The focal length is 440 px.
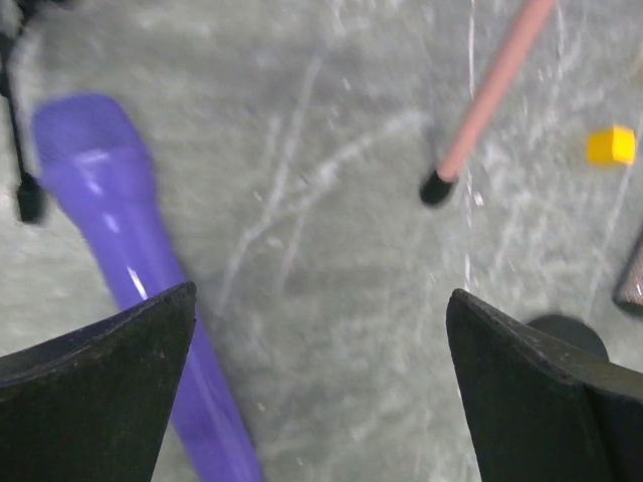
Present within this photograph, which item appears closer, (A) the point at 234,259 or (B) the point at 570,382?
(B) the point at 570,382

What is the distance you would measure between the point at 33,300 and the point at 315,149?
175mm

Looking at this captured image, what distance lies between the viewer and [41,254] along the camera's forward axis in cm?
22.4

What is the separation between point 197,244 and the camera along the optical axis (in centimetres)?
25.0

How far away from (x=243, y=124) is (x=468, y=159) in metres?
0.165

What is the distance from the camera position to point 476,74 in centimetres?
32.0

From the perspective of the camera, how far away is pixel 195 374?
0.712ft

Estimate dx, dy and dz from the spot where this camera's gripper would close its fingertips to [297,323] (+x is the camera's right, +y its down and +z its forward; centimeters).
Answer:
(-1.4, 3.3, 12.0)

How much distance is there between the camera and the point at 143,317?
0.112 m

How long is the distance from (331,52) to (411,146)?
8.2 cm

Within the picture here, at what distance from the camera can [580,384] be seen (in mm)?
68

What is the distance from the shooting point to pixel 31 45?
22.5 cm

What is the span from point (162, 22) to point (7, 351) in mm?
192

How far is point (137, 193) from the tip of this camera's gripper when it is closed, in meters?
0.110

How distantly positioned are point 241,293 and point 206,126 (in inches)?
3.92

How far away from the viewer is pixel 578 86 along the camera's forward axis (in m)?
0.357

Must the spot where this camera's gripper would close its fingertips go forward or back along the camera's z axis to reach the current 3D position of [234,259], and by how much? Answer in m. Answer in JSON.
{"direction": "forward", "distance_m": 0.108}

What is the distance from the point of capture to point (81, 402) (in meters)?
0.086

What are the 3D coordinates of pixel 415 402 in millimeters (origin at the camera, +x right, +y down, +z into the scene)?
(65, 111, 296)

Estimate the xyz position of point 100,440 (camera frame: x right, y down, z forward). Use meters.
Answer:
(-0.046, 0.042, 0.092)

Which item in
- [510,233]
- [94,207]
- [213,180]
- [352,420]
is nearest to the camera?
[94,207]

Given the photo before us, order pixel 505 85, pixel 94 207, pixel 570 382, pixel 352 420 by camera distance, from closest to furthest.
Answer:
pixel 570 382 → pixel 94 207 → pixel 505 85 → pixel 352 420

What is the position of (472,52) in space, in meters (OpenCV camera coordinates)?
(0.113, -0.141, 0.320)

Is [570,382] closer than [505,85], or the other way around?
[570,382]

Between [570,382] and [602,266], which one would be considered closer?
[570,382]

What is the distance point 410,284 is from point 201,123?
0.554ft

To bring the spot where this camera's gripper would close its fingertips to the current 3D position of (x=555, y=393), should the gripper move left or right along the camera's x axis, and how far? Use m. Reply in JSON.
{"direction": "right", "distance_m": 0.041}
